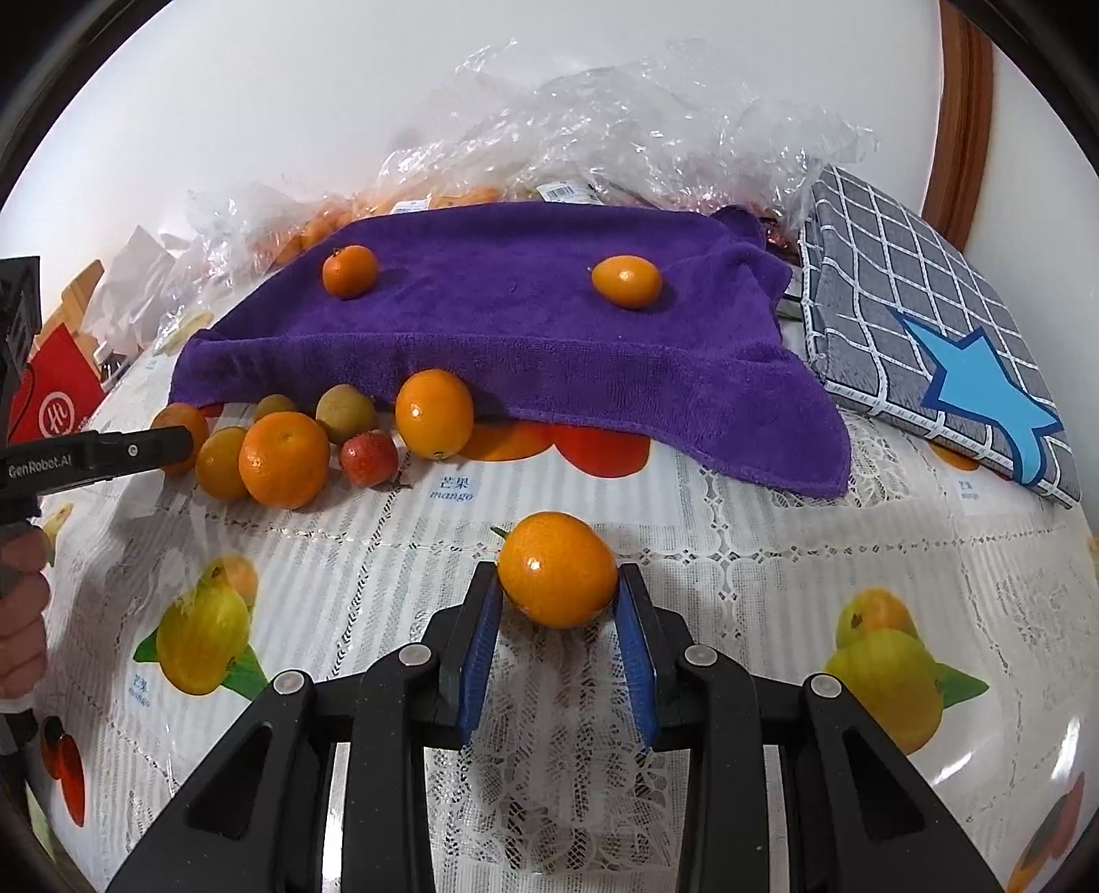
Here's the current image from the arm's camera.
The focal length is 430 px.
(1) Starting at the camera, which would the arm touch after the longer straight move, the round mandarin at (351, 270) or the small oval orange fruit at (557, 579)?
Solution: The round mandarin
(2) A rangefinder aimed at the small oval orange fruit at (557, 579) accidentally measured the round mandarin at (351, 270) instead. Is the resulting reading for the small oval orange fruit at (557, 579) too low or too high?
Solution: Too high
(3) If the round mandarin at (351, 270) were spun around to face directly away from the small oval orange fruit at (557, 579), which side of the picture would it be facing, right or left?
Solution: Left
